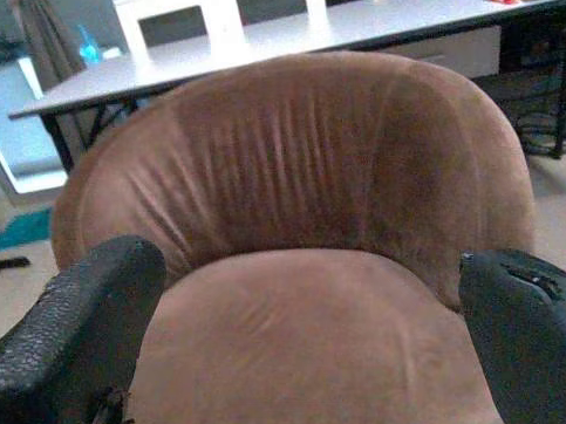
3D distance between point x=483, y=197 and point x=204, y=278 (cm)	54
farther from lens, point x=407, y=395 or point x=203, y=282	point x=203, y=282
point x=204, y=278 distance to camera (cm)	95
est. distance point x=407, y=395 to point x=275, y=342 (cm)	21
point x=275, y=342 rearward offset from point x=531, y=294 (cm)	64
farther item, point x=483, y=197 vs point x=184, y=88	point x=184, y=88
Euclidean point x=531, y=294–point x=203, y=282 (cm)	88
